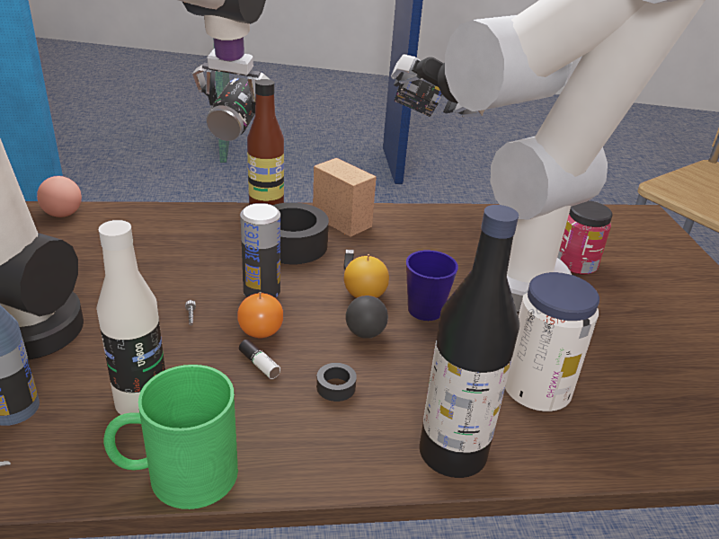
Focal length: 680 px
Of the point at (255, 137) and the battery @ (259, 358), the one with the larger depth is the point at (255, 137).
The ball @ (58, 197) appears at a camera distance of 1079 millimetres.
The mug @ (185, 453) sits 625 millimetres from the camera.
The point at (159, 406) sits 683 millimetres from the camera.
